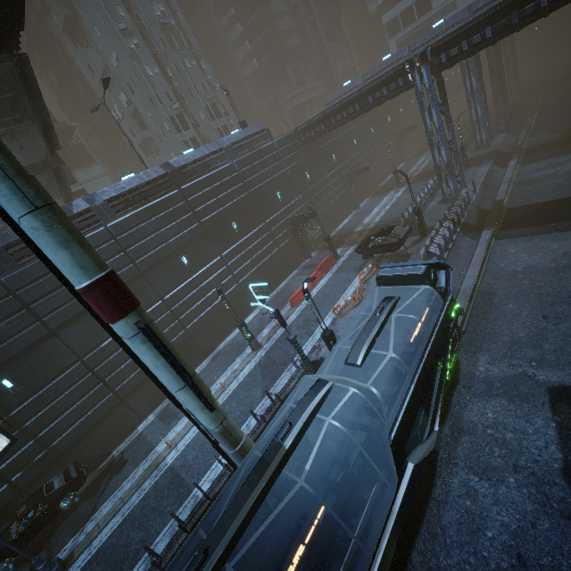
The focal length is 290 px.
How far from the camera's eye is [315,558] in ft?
25.0

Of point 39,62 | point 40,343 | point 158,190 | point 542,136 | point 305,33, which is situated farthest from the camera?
point 305,33

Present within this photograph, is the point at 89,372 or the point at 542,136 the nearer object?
the point at 89,372

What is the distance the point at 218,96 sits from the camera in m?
42.3

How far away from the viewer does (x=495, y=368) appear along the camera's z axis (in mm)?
12383

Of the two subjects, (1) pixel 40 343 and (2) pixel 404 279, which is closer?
(2) pixel 404 279

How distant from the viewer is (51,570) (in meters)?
12.4

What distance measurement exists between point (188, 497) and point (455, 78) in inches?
3766

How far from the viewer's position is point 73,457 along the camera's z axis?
17.0m

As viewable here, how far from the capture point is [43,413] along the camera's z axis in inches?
631

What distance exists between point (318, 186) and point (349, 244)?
866cm

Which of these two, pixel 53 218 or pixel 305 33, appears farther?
pixel 305 33

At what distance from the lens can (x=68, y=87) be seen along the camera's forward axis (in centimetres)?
4225

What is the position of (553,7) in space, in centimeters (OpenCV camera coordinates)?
(1566, -1623, 1667)

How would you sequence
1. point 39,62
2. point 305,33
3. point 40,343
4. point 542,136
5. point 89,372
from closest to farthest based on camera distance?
point 40,343, point 89,372, point 542,136, point 39,62, point 305,33

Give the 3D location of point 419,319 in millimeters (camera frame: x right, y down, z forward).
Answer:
(4409, 1128, 9375)

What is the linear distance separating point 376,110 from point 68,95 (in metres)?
46.0

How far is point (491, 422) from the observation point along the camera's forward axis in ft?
35.3

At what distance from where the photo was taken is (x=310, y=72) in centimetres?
5619

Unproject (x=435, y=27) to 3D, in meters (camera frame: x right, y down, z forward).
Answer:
(16.04, -27.55, 30.45)

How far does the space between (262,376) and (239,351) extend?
14.4ft

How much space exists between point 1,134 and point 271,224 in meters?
19.1

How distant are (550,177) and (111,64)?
48477mm
